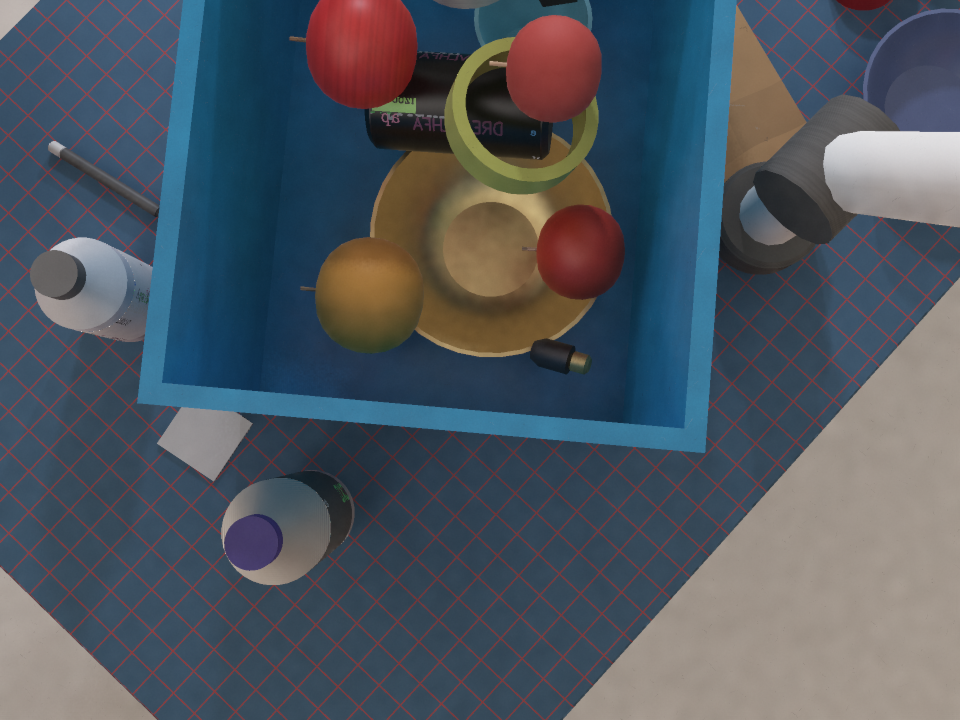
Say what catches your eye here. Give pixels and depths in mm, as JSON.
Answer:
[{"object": "pen", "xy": [104, 178], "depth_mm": 717}]

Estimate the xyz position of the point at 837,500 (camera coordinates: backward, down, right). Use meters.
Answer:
(-1.365, 0.205, 0.521)

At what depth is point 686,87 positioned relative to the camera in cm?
56.9

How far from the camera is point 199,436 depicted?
0.71m

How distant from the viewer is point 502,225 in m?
0.72

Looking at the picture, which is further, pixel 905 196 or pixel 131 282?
pixel 131 282

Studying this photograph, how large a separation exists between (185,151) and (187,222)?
0.125ft

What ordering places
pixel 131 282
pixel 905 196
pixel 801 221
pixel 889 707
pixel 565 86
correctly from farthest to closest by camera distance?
1. pixel 889 707
2. pixel 131 282
3. pixel 801 221
4. pixel 565 86
5. pixel 905 196

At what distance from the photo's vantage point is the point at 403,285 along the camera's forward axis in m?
0.59

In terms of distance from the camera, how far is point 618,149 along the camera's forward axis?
2.376 feet

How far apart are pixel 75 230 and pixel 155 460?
0.19m

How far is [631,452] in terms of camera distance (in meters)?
0.71

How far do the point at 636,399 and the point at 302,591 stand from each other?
0.29 m

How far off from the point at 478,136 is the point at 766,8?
11.34 inches

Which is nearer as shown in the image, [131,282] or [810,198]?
[810,198]

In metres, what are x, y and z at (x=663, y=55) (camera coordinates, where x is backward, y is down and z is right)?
(-0.666, -0.217, 0.131)

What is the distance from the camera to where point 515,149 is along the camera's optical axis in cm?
62.0

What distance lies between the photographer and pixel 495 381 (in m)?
0.71
